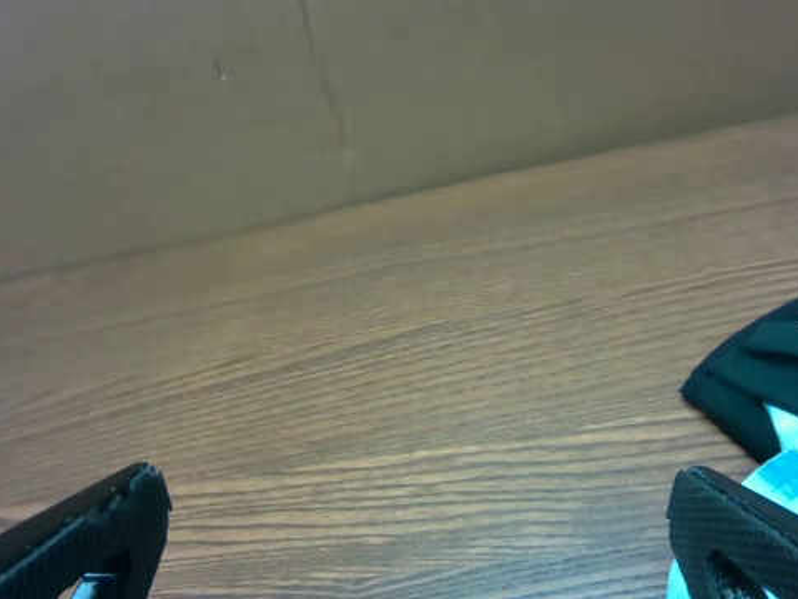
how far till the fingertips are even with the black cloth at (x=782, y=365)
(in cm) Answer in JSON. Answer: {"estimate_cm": 17.0}
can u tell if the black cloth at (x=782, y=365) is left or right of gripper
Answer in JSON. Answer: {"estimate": "right"}
